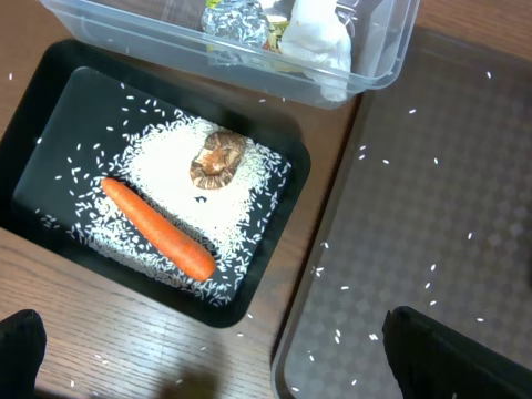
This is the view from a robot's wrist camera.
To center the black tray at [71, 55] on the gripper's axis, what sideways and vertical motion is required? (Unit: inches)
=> The gripper should go 5.8 in left and 1.7 in up.
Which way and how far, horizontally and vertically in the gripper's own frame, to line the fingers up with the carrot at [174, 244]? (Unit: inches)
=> The alignment correction needed for the carrot at [174, 244] in gripper coordinates is 1.5 in left and 4.5 in down.
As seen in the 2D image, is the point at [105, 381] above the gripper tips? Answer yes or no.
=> No.
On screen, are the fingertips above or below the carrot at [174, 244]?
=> In the shot, the fingertips are below the carrot at [174, 244].
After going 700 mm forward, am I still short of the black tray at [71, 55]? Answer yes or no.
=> no
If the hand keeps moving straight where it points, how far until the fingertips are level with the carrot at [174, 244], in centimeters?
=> About 21.4 cm, forward only.
